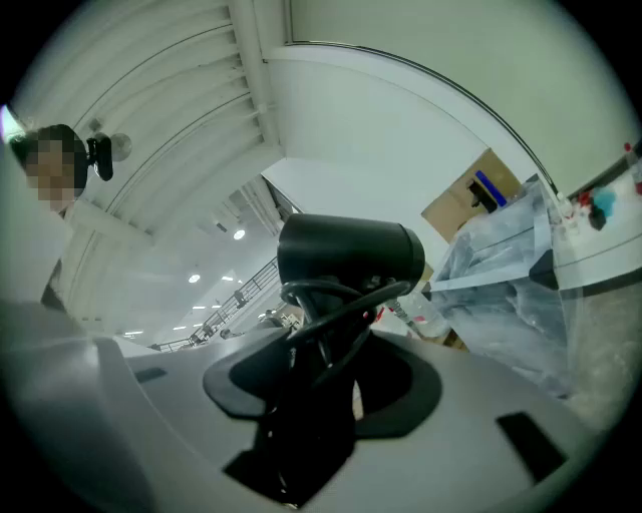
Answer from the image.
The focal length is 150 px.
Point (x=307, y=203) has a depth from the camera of 238.4 centimeters.
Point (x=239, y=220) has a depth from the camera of 551.6 centimeters.
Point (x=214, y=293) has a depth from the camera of 586.7 centimeters.
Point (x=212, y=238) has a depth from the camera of 530.0 centimeters.
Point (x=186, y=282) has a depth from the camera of 507.7 centimeters.
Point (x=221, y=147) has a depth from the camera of 125.8 centimeters.
